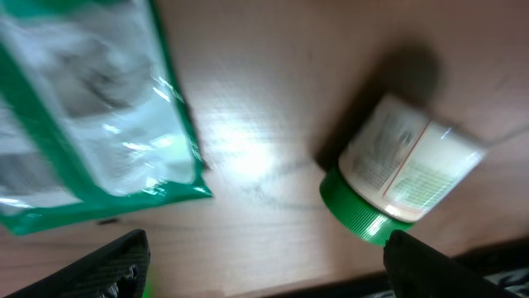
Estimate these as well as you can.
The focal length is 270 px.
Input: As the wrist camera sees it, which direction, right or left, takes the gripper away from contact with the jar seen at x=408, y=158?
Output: left
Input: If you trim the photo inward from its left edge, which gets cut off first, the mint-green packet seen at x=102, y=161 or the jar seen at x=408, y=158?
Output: the mint-green packet
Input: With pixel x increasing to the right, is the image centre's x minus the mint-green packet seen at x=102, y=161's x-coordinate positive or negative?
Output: positive
